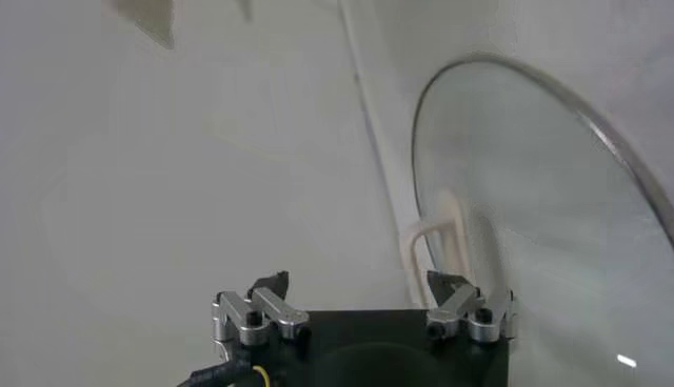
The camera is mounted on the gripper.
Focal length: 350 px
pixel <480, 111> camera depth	231 millimetres
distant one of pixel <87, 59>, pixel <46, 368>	pixel <46, 368>
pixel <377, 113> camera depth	470 millimetres
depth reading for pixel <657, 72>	121 millimetres
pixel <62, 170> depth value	472 millimetres
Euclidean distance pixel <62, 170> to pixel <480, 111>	535 millimetres
